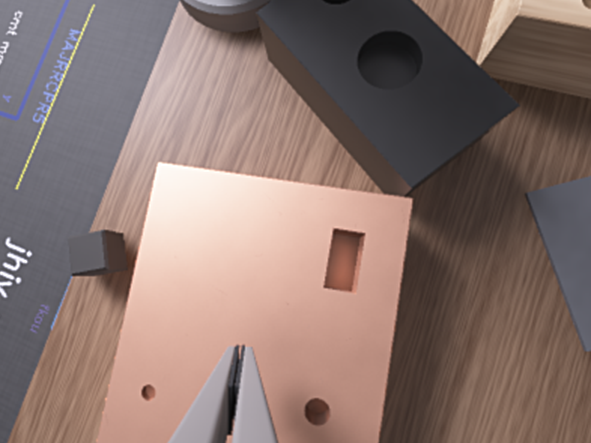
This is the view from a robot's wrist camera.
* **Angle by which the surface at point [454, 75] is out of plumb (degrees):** 90
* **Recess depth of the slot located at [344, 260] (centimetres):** 2.5
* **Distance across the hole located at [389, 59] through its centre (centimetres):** 3.0
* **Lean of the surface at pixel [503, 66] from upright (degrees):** 0
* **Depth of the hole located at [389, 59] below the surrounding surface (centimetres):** 1.1
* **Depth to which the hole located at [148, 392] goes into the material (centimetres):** 0.5
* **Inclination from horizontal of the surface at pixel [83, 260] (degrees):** 0
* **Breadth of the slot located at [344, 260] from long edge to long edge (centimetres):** 1.5
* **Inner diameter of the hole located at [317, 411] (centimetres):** 1.1
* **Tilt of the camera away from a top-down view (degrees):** 9
